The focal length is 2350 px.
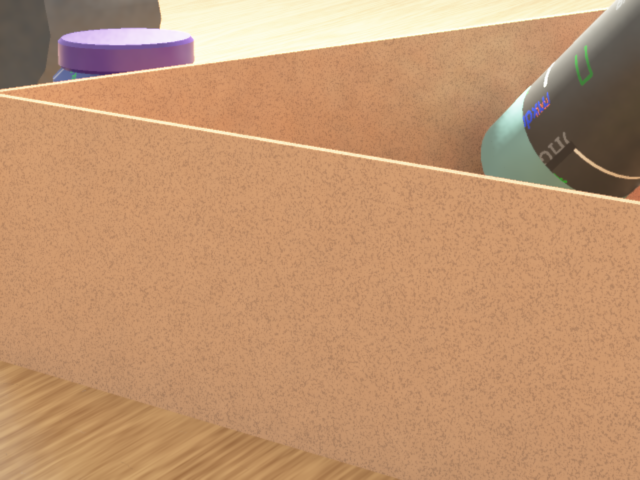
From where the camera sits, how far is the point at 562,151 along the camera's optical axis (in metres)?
1.182

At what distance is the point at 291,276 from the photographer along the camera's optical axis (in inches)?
35.73

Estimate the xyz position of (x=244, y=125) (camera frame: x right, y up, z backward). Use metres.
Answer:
(-0.037, 0.056, -1.143)

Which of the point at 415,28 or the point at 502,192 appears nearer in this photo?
the point at 502,192

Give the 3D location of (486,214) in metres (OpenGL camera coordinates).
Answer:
(0.059, 0.009, -0.830)

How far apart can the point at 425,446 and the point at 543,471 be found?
5.7 cm

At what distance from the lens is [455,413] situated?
0.856m

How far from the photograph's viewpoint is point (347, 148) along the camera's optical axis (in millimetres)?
1197

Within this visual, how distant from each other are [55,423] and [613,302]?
267mm

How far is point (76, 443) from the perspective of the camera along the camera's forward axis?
3.048 ft

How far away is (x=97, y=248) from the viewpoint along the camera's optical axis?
39.00 inches

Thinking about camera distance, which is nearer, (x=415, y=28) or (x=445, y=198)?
(x=445, y=198)

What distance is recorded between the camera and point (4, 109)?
3.353 ft

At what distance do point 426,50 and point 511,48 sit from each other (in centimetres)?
6.8

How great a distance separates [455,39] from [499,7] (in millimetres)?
1155

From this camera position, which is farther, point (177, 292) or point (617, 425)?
point (177, 292)

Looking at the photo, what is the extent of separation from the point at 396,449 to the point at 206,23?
142.3cm

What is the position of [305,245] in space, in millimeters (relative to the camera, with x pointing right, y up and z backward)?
(-6, -2, -899)

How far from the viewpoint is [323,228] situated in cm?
89.1

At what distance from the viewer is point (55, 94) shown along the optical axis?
1058 millimetres

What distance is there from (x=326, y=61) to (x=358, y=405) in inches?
12.72

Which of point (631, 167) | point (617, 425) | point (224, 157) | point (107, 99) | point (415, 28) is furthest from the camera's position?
point (415, 28)

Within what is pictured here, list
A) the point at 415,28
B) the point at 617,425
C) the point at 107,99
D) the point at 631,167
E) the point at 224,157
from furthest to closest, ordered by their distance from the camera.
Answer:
the point at 415,28 > the point at 631,167 > the point at 107,99 > the point at 224,157 > the point at 617,425
